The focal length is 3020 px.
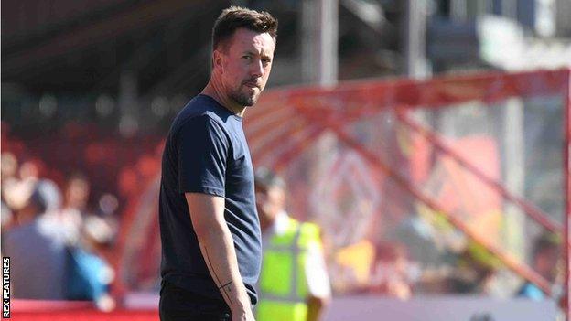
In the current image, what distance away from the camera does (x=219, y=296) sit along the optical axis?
8828 mm

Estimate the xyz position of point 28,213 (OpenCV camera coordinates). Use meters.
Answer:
(-1.56, 0.32, 18.41)

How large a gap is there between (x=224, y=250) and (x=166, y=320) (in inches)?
18.3

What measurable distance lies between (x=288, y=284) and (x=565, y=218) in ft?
11.7

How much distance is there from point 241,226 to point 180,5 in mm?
33580

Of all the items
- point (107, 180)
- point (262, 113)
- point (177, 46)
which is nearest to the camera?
point (262, 113)

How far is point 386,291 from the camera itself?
21.2m

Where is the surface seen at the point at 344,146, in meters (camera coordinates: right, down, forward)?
(0.45, -0.10, 23.00)

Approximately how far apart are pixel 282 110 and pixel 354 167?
114 centimetres

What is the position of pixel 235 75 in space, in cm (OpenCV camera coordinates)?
(-15, -25, 902)

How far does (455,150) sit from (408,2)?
989 cm

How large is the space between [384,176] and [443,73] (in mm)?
18380

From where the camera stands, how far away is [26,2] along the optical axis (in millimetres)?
44469

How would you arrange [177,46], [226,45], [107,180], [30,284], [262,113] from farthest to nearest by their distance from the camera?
1. [177,46]
2. [107,180]
3. [262,113]
4. [30,284]
5. [226,45]

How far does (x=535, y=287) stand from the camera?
19.5 m

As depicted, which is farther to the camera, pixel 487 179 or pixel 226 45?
pixel 487 179

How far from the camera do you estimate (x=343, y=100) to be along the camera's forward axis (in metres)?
21.6

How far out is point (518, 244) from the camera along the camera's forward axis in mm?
24578

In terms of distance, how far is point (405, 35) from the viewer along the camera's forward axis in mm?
34875

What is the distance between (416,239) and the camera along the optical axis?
72.7ft

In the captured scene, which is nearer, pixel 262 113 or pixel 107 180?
pixel 262 113

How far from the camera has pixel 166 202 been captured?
9039mm

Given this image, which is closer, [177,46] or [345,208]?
[345,208]
